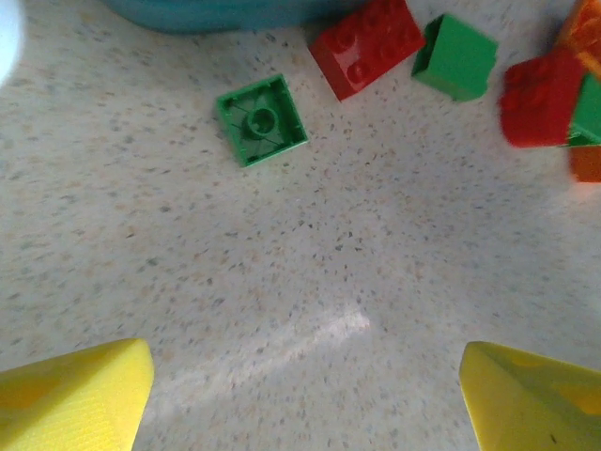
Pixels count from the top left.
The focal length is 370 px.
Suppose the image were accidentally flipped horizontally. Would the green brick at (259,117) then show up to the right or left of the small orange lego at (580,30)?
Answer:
Right
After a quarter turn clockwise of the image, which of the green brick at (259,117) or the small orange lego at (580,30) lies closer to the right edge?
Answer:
The small orange lego
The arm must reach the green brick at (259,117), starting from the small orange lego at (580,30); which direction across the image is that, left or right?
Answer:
Left
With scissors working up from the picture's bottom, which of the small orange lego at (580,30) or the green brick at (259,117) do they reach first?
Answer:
The green brick
